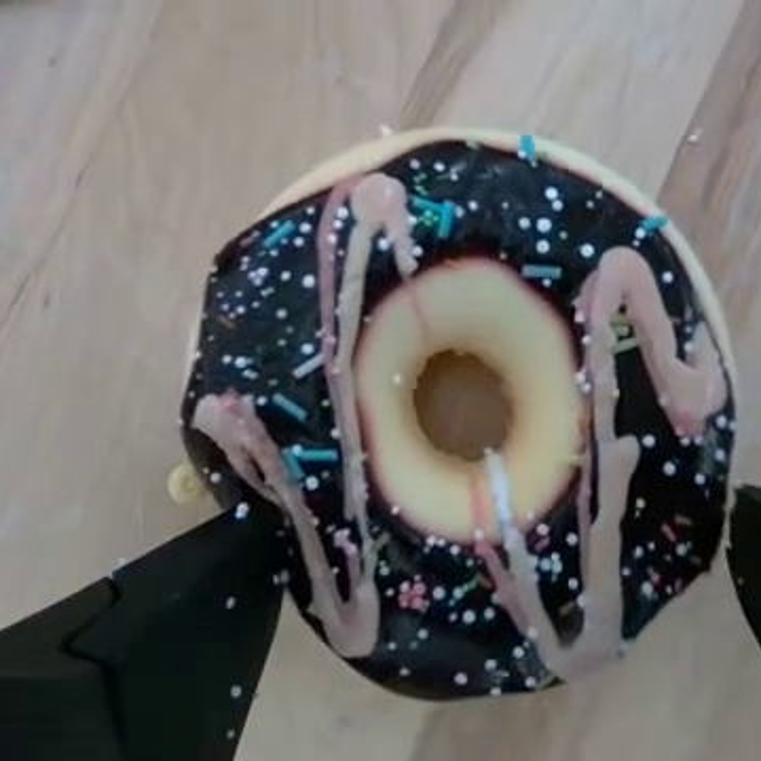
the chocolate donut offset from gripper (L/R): Left: 7 millimetres
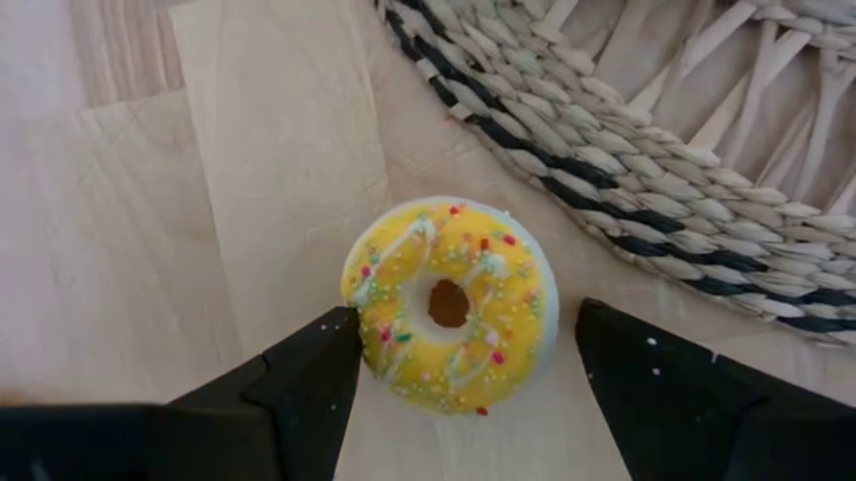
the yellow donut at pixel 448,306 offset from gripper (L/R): Left: 7 millimetres
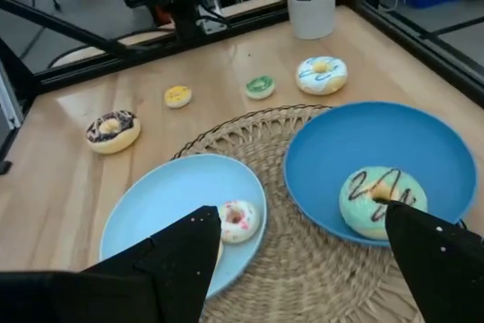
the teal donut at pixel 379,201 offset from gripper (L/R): Right: 86 millimetres
